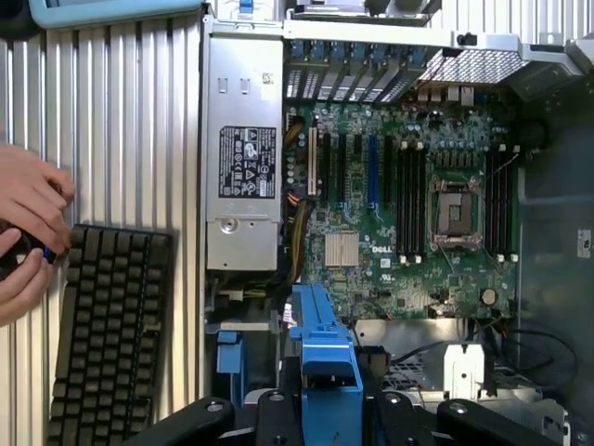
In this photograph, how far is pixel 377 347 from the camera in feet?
1.428

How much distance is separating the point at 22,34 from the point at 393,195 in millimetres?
533

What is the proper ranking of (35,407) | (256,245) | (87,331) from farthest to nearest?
1. (35,407)
2. (87,331)
3. (256,245)

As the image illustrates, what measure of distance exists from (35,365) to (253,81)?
469 millimetres

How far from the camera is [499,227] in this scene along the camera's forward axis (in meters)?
0.499

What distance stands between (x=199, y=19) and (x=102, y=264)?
343mm

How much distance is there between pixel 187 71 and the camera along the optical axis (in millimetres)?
488

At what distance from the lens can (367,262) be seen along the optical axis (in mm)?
487

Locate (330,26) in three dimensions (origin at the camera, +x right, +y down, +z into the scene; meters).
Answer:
(0.031, -0.182, 0.329)

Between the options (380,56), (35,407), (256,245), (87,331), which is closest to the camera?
(256,245)

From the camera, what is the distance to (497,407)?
1.367 feet

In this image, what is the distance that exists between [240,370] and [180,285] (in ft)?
0.580

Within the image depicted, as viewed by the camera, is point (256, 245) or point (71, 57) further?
point (71, 57)

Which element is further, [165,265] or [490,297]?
[490,297]

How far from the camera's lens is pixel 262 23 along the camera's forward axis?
32.7 cm

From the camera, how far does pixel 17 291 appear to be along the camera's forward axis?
0.418 meters

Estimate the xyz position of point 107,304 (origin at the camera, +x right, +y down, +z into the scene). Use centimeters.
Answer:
(-23.9, 9.7, 45.8)

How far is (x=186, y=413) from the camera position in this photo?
0.090 meters

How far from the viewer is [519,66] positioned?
383 millimetres

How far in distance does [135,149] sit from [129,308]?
0.208m

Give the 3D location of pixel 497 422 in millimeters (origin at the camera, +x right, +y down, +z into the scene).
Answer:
(49, 48, 88)

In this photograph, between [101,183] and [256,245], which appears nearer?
[256,245]

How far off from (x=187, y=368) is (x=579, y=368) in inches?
18.54
